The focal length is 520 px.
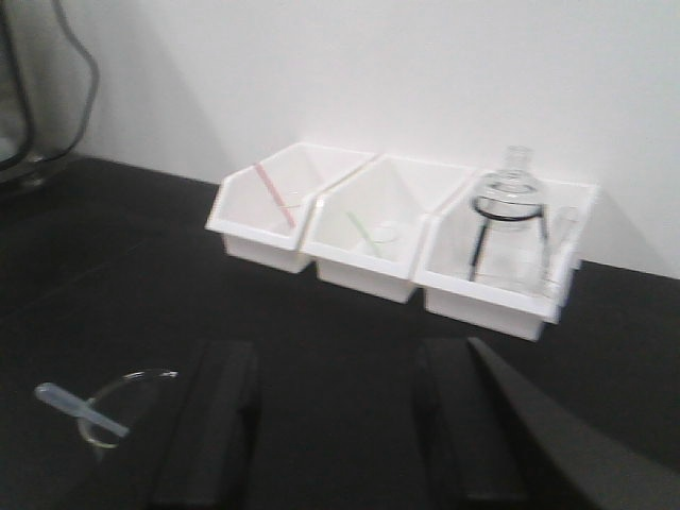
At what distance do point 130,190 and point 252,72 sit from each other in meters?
0.362

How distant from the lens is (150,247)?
0.841 meters

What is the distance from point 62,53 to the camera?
1.155 meters

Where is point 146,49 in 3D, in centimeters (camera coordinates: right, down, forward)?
(-37.4, -36.8, 102.2)

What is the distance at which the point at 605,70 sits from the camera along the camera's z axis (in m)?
0.636

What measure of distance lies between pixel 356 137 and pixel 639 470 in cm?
81.3

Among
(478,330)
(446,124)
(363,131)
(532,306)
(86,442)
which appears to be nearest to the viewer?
(86,442)

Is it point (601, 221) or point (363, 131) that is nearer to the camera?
point (601, 221)

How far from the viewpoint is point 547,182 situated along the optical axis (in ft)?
2.369

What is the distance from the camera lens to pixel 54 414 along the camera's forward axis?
1.741 feet

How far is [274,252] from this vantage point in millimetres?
745

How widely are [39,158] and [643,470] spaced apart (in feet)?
4.426

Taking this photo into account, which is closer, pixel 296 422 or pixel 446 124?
pixel 296 422

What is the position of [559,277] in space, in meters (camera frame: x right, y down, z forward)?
(0.229, 0.040, 0.550)

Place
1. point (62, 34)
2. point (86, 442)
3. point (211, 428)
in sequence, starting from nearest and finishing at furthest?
point (211, 428), point (86, 442), point (62, 34)

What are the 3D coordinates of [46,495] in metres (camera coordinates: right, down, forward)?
(-0.250, 0.219, 0.450)

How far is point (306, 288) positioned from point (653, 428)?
419 millimetres

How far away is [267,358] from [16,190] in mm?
801

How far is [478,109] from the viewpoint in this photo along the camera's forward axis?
2.410ft

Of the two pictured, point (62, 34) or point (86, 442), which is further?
point (62, 34)

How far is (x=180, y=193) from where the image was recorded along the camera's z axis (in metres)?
1.030

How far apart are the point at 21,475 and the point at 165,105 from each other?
0.764 metres

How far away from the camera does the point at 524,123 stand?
71.1cm
